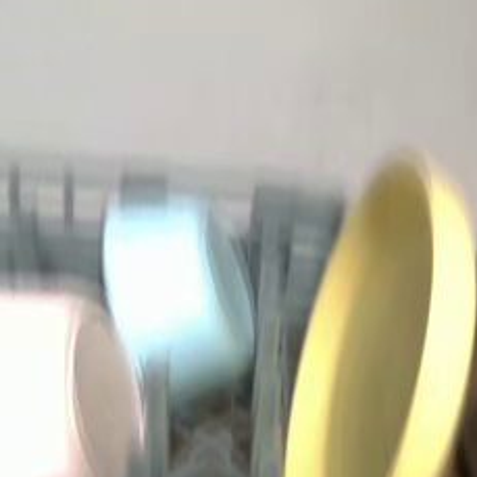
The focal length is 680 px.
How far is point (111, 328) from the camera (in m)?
0.30
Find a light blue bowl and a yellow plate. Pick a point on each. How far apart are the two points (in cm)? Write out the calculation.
Light blue bowl: pixel (173, 271), depth ~ 34.0 cm
Yellow plate: pixel (386, 353), depth ~ 32.0 cm
Offset across the image ~ 11.0 cm
Depth offset = 34.0 - 32.0 = 2.0 cm
Distance = sqrt(offset across the image**2 + depth offset**2) = sqrt(11.0**2 + 2.0**2) = 11.2 cm
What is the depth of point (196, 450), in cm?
36.9
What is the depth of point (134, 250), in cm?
34.1
